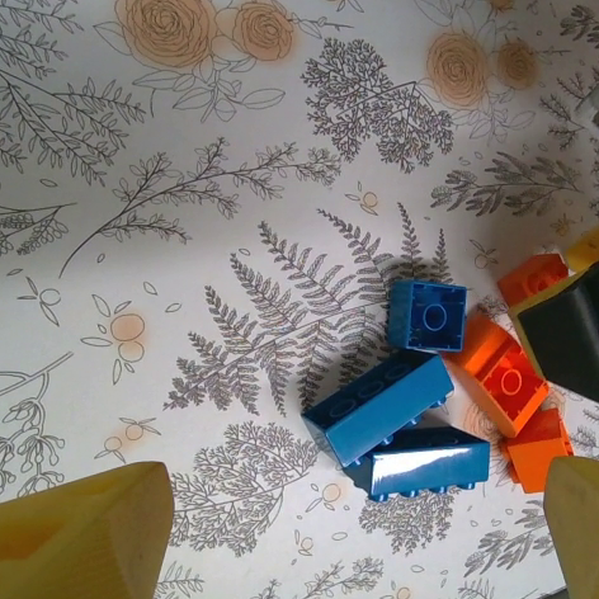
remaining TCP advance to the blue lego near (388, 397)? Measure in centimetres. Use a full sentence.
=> Measured along the approach axis, the fingertips are short of the blue lego near (388, 397) by 10.5 cm.
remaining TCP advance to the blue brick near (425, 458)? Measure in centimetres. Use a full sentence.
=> Measured along the approach axis, the fingertips are short of the blue brick near (425, 458) by 10.0 cm.
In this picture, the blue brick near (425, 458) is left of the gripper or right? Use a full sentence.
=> The blue brick near (425, 458) lies to the gripper's right.
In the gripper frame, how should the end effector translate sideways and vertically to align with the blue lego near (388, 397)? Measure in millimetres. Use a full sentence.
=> The alignment correction needed for the blue lego near (388, 397) in the tool frame is 15 mm right and 60 mm down.
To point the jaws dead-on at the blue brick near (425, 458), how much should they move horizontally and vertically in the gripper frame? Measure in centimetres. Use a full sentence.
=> To line the gripper up with the blue brick near (425, 458) in its own frame, it should move 3.2 cm right and 9.0 cm down.
